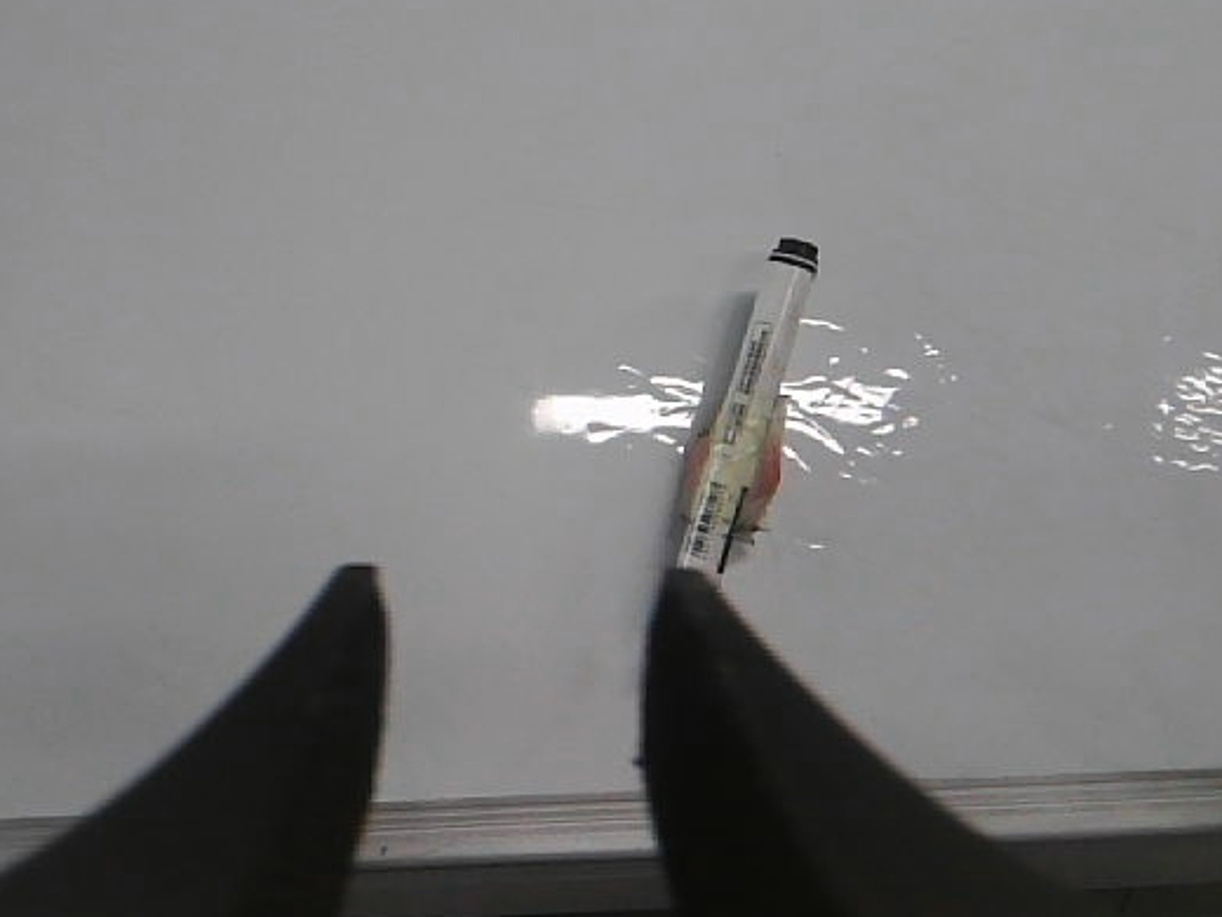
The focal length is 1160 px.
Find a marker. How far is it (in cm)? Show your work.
Location: (753, 403)
Edges: (725, 399), (781, 416)
Apparent span = sqrt((781 - 725)**2 + (416 - 399)**2) = 59 px
True span ~ 1.9 cm
Distance from the camera = focal length * true span / apparent span = 1160 * 1.9 / 59 = 37.4 cm
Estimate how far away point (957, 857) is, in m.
0.071
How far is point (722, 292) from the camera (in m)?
0.389
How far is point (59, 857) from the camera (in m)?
0.065
